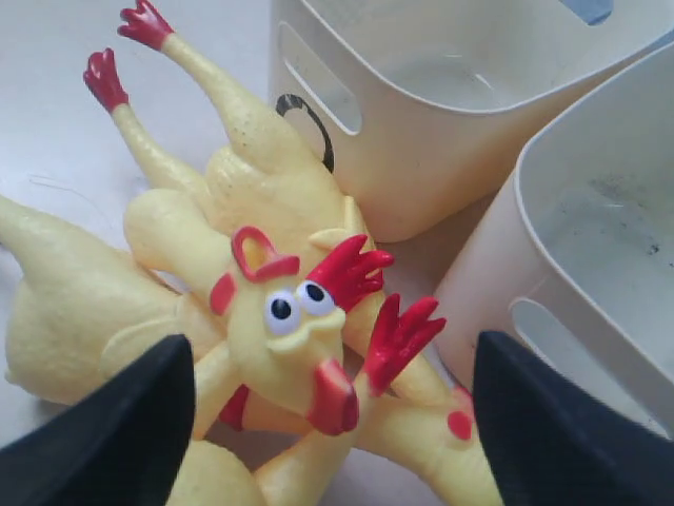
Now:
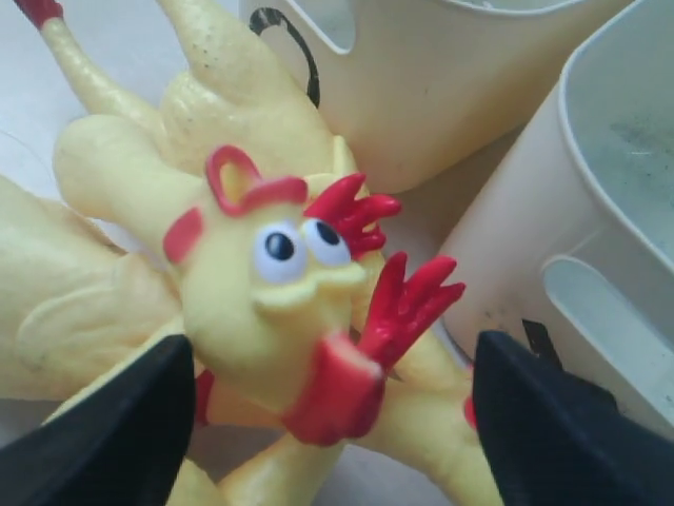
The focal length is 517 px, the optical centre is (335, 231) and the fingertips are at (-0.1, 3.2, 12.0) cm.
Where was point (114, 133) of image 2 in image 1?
[169, 205]
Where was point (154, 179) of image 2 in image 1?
[200, 242]
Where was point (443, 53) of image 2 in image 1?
[430, 138]
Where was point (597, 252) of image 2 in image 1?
[546, 295]
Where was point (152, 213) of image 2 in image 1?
[200, 270]
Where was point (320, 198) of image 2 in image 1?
[331, 254]
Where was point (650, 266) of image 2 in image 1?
[582, 306]
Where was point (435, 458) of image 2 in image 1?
[423, 459]
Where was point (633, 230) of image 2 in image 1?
[567, 279]
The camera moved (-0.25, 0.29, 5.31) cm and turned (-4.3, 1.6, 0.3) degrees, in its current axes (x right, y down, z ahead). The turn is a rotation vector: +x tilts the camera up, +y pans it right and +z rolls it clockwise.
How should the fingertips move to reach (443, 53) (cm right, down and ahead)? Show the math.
Same point in image 1: (430, 138)
Lens distortion: small
Without the rotation = (430, 138) rotated by (4.3, -1.6, -0.3) degrees = (416, 97)
Parallax in y = 97 - 53 = 44 px
Pixels from centre = 97 - 231 = -134 px
Depth = (focal length * move down - pixels from centre * move ahead) / parallax = (517 * 0.29 - (-134) * 5.31) / 44 = (149.93 - (-711.54)) / 44 = 861.47 / 44 = 19.6 cm
Right of the camera = (x - centre x) * depth / focal length = (443 - 335) * 19.6 / 517 = 4.1 cm
Down from the camera = (y - centre y) * depth / focal length = (53 - 231) * 19.6 / 517 = -6.7 cm
Offset = (right, down, depth) - fingertips = (4.1, -6.7, 19.6) - (-0.1, 3.2, 12.0) = (4.2, -9.9, 7.6) cm
Between the fingers? no
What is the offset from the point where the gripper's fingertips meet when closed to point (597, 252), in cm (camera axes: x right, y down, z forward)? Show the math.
Same point in image 1: (546, 295)
Lens distortion: small
Without the rotation = (546, 295) rotated by (4.3, -1.6, -0.3) degrees = (528, 254)
Parallax in x = 528 - 597 = -69 px
Pixels from centre = 528 - 335 = 193 px
Depth = (focal length * move right - pixels from centre * move ahead) / parallax = (517 * (-0.25) - 193 * 5.31) / (-69) = (-129.25 - 1024.83) / (-69) = -1154.08 / (-69) = 16.7 cm
Right of the camera = (x - centre x) * depth / focal length = (597 - 335) * 16.7 / 517 = 8.5 cm
Down from the camera = (y - centre y) * depth / focal length = (252 - 231) * 16.7 / 517 = 0.7 cm
Offset = (right, down, depth) - fingertips = (8.5, 0.7, 16.7) - (-0.1, 3.2, 12.0) = (8.6, -2.5, 4.7) cm
Between the fingers? no
